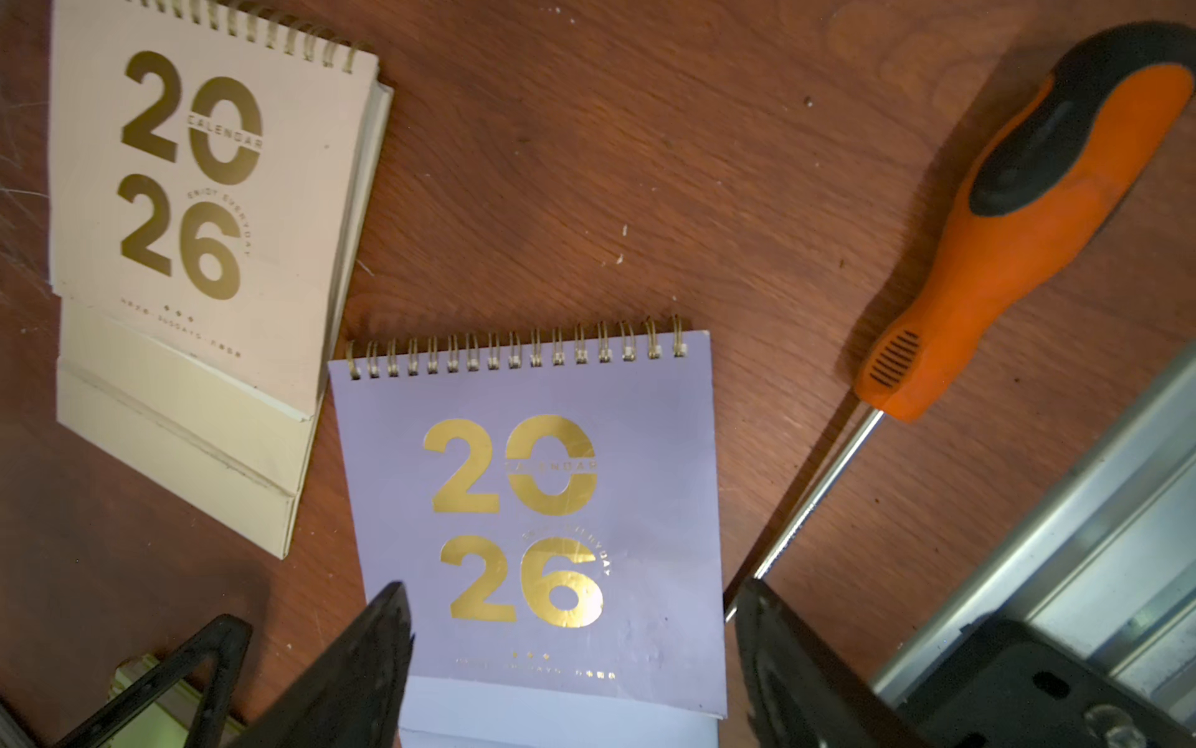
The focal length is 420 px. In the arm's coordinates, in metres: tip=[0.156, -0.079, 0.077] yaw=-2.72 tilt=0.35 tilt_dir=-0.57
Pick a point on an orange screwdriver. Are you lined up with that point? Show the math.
Orange screwdriver: pixel (1010, 227)
Where the gripper would land: (613, 488)
Error right in the picture: about 0.097 m
Error up in the picture: about 0.080 m
Picture right, in the arm's axes = (cos(yaw), sin(yaw)) = (cos(-2.72), sin(-2.72)) = (-0.912, -0.409)
Picture up, in the arm's axes = (-sin(yaw), cos(yaw)) = (0.409, -0.912)
Move = error right * picture right + error up * picture up = 0.097 * (-0.912, -0.409) + 0.080 * (0.409, -0.912) = (-0.056, -0.113) m
New position = tip + move = (0.156, -0.079) + (-0.056, -0.113) = (0.100, -0.192) m
Distance to move = sqrt((-0.056)^2 + (-0.113)^2) = 0.126 m
Lined up (within 0.02 m)? 0.126 >= 0.02, so no
